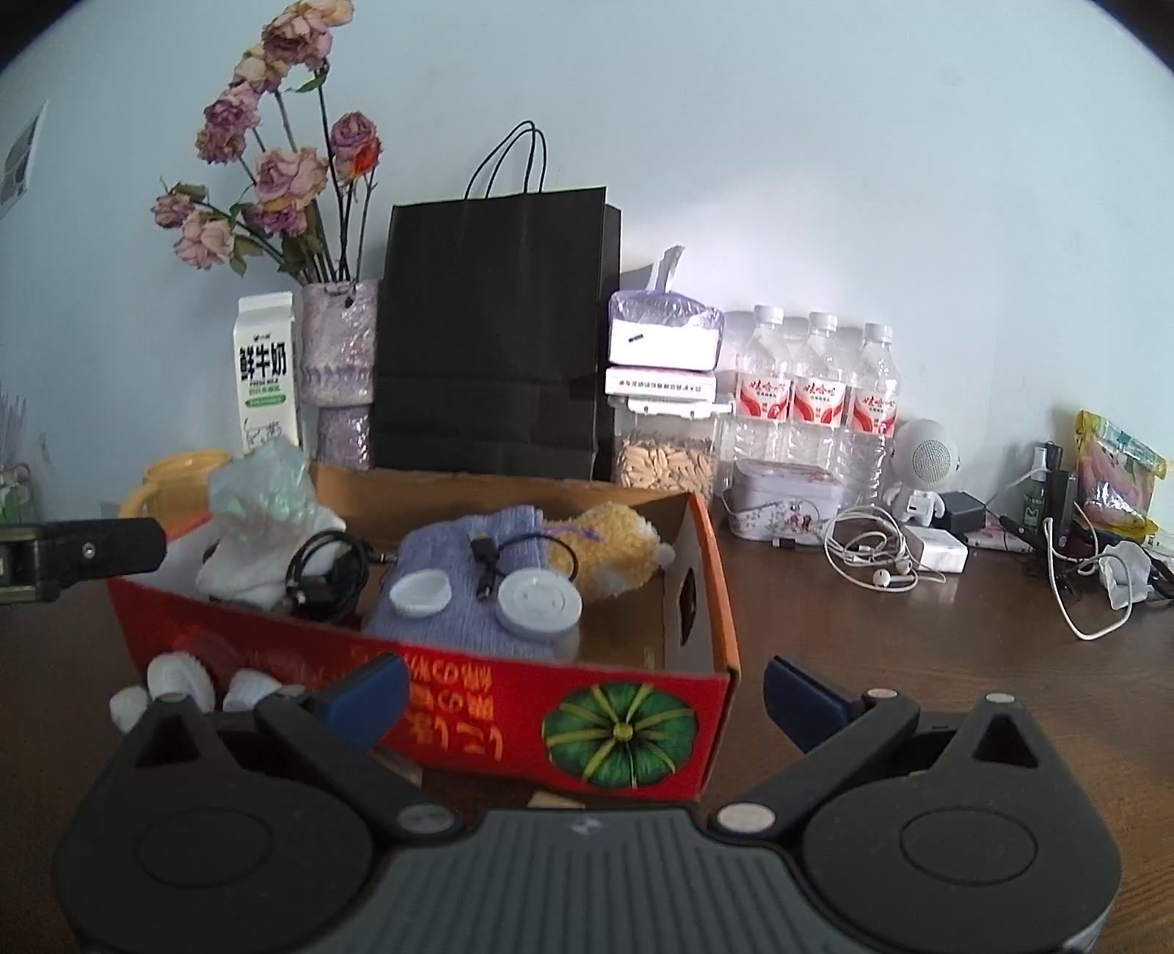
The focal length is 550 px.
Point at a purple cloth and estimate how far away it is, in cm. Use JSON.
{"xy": [462, 586], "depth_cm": 27.4}
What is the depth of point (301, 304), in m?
0.541
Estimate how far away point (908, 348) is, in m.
0.534
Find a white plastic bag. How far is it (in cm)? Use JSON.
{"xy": [257, 506], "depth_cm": 24.5}
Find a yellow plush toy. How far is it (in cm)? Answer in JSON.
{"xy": [616, 551], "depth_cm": 31.8}
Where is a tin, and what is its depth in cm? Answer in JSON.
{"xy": [786, 499], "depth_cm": 49.2}
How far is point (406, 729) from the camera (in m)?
0.211
